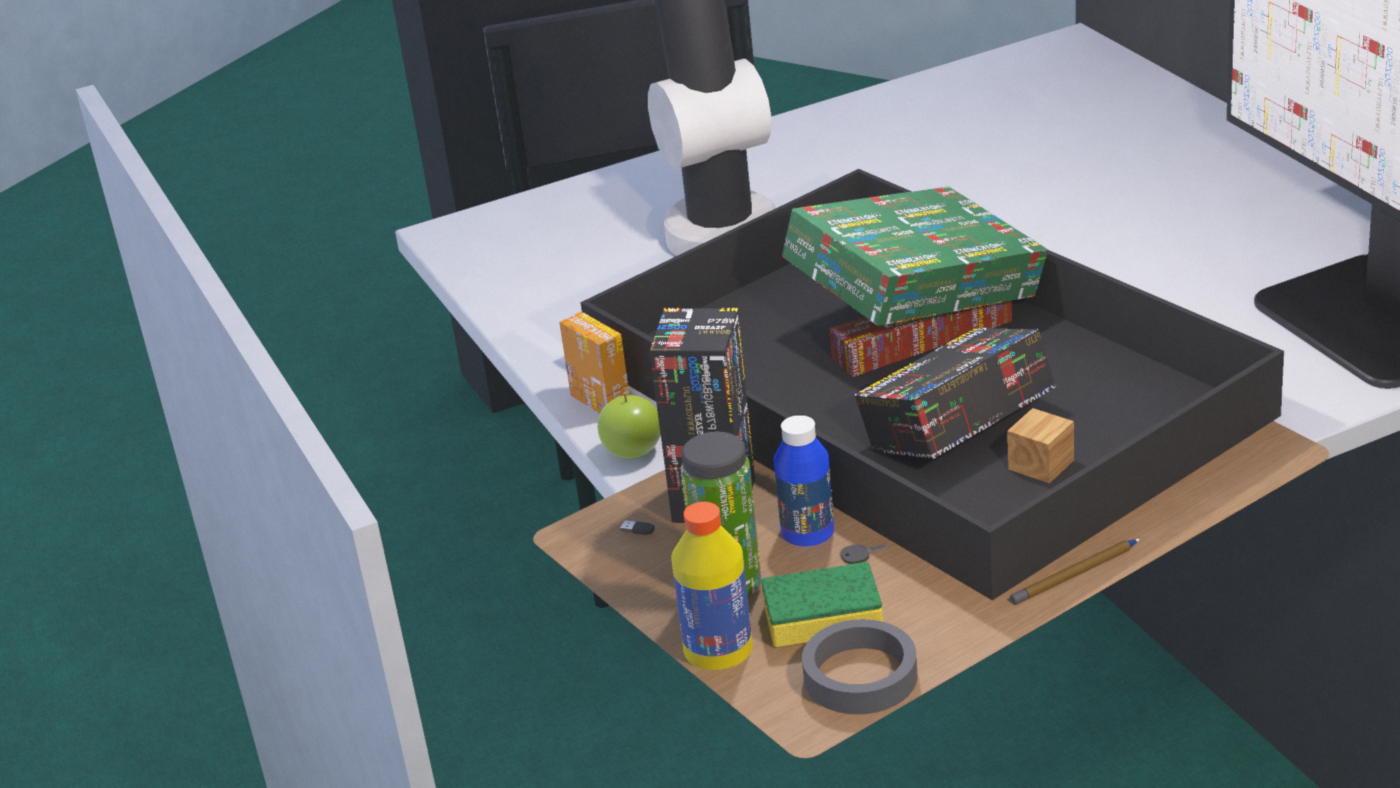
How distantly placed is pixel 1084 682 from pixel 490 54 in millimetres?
1328

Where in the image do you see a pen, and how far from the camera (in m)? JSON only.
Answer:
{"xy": [1071, 571], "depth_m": 1.954}

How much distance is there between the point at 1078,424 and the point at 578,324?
20.23 inches

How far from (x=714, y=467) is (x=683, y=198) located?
2.452 feet

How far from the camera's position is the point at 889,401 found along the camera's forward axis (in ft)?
6.872

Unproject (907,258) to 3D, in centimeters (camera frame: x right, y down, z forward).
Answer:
(20.8, -13.6, 220.2)

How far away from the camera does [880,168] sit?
8.770 feet

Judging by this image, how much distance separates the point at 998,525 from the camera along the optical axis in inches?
75.24

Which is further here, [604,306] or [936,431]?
[604,306]

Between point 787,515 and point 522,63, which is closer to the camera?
point 787,515

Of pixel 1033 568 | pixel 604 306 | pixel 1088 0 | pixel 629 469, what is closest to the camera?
pixel 1033 568

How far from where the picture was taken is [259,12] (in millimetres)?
5660

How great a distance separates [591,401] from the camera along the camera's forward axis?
2.270 meters

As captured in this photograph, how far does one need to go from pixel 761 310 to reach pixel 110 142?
0.713 meters

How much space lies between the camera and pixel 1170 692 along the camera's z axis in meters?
3.234

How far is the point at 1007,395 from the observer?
2.125 m

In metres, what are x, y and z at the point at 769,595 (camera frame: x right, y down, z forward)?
(0.061, 0.177, 1.931)

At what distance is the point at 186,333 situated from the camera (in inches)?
86.62
